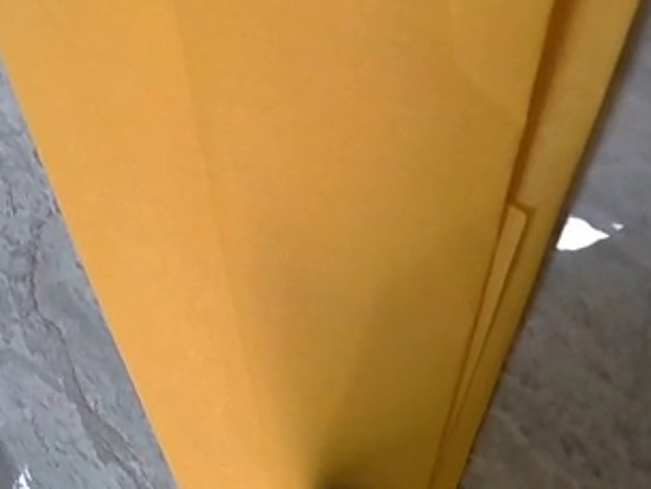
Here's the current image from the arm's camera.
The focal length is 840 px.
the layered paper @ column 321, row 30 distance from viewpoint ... 7.1 centimetres
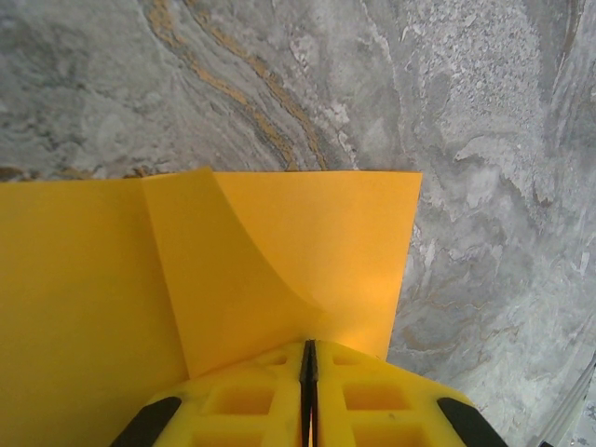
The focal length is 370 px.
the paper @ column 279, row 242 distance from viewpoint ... 7.7 centimetres
